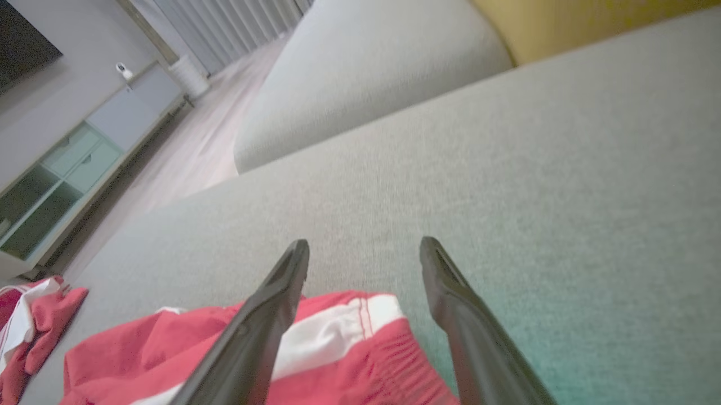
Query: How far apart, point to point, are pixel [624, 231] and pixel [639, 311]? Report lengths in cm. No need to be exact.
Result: 4 centimeters
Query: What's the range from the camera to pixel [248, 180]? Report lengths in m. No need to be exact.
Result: 0.36 meters
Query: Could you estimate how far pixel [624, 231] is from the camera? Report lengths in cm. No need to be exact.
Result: 13 centimeters
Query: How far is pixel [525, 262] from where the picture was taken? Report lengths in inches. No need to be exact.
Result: 6 inches
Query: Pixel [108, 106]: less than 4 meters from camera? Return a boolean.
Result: True
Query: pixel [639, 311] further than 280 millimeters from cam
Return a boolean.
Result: False
